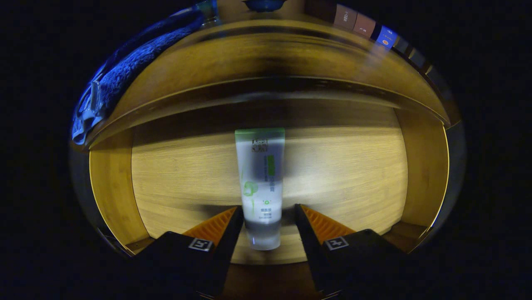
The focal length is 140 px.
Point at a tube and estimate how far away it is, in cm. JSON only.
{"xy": [261, 183], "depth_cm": 10.4}
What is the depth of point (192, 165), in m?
0.131
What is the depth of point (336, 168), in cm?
13.2
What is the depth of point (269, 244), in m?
0.117
